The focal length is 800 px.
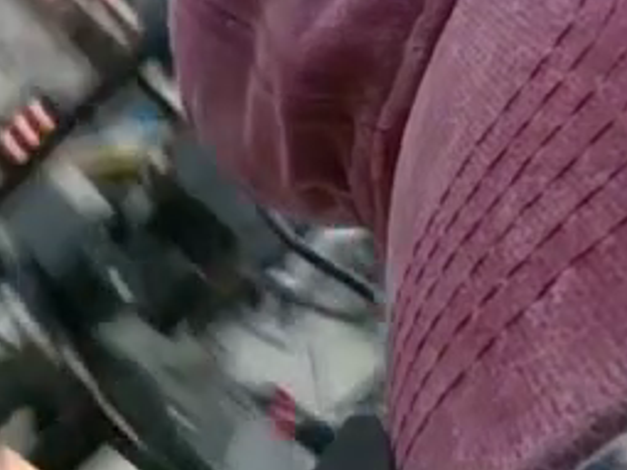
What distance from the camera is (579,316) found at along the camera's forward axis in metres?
0.08

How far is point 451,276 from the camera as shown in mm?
91

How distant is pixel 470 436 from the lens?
0.267 feet

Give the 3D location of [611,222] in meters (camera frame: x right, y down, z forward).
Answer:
(0.030, -0.001, 0.079)

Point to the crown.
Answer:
(311,43)

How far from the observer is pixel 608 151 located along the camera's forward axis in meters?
0.08

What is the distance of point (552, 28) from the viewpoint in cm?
9.2

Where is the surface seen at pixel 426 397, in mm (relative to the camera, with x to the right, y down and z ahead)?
(13, 18, 89)

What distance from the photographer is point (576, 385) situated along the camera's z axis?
0.245 ft

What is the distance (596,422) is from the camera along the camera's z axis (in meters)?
0.07

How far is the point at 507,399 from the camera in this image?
0.08 metres
